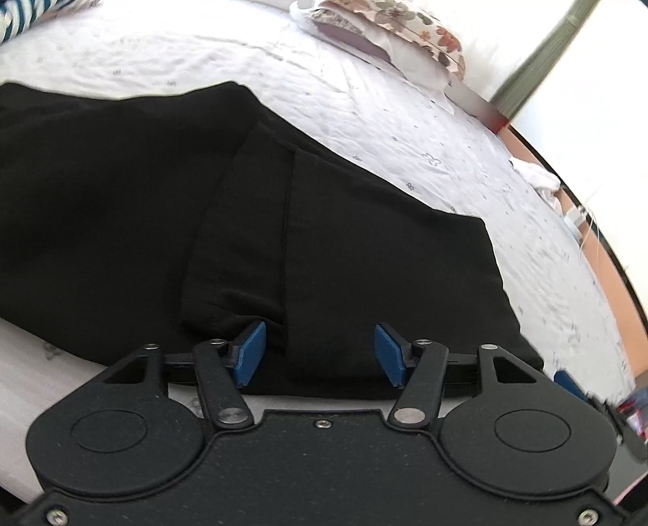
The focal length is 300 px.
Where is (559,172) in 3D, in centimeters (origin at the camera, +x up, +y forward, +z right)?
(39.9, 109.1, 114.6)

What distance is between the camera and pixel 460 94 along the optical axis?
149.4 cm

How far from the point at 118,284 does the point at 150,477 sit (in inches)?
4.96

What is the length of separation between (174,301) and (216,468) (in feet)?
0.387

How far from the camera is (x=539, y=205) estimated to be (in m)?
0.869

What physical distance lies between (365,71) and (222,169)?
33.11 inches

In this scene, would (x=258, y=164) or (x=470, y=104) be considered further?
(x=470, y=104)

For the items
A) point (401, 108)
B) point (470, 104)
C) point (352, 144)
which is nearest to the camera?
point (352, 144)

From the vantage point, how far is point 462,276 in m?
0.261

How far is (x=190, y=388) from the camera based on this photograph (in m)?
0.121

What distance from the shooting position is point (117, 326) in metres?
0.122

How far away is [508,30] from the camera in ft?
3.714

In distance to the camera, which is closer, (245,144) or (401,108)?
(245,144)

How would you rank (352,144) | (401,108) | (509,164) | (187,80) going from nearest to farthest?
(187,80)
(352,144)
(401,108)
(509,164)

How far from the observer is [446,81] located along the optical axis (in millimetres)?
1058

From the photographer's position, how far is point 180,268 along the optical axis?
6.08 inches

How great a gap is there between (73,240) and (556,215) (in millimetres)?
1366

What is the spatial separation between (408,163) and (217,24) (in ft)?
1.965

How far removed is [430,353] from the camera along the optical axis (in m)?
0.092

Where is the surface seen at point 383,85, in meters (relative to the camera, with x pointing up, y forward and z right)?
(0.511, 0.800, 0.180)

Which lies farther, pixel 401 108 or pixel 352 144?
pixel 401 108

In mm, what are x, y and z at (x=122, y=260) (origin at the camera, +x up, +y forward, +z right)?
(-3, 139, -111)

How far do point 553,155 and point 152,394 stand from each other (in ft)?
5.575
